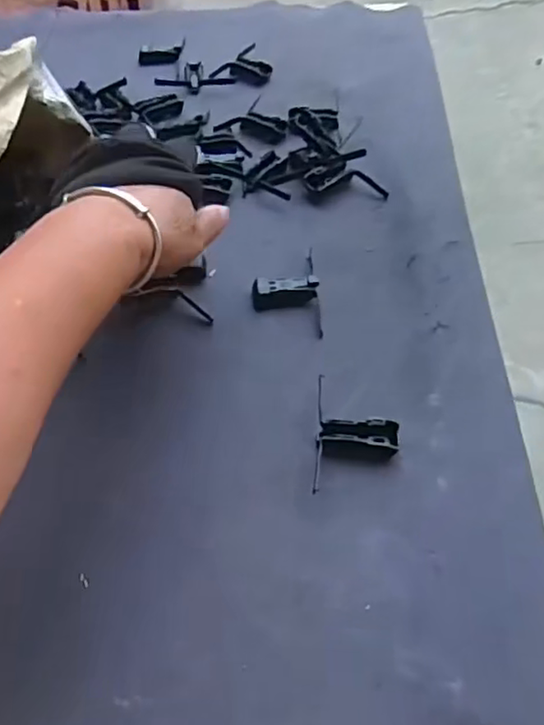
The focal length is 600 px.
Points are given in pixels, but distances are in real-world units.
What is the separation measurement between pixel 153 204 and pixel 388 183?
27.1cm

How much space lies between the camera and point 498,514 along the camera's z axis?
1.185 ft

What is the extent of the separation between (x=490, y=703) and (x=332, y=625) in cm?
7.9

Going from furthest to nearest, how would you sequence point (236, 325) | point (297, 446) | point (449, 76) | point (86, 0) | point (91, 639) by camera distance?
point (449, 76), point (86, 0), point (236, 325), point (297, 446), point (91, 639)

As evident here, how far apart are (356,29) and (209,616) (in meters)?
0.637

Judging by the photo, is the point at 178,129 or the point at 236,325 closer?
the point at 236,325

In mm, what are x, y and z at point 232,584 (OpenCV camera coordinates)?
(-24, 126, 335)

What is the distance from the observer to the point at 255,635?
1.042 feet

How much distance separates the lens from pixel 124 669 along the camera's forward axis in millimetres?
299

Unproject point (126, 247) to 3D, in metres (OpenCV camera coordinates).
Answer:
(-0.077, -0.059, 0.307)

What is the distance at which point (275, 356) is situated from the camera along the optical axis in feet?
1.425

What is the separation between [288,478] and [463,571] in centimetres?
10.7

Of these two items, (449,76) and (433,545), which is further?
(449,76)

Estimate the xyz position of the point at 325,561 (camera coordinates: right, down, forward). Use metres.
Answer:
(0.028, 0.113, 0.343)

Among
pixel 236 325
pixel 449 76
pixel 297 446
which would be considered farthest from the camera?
pixel 449 76

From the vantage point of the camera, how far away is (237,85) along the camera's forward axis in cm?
65.1

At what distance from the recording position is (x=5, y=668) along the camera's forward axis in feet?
0.921

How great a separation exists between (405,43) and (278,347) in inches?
16.69

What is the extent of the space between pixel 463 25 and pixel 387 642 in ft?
5.410

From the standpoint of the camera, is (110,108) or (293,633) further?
(110,108)

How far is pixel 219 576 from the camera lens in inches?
13.27

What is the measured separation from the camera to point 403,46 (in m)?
0.675

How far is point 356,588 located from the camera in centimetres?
33.4
